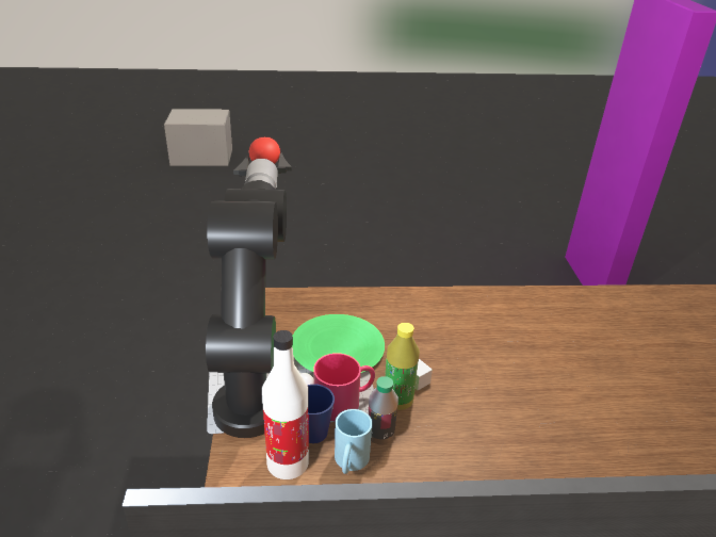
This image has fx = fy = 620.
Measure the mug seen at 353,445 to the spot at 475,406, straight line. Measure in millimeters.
about 309 mm

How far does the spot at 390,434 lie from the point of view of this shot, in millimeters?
about 1171 mm

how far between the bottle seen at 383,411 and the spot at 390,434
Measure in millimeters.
about 68 mm

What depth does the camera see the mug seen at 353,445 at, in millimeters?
about 1090 mm

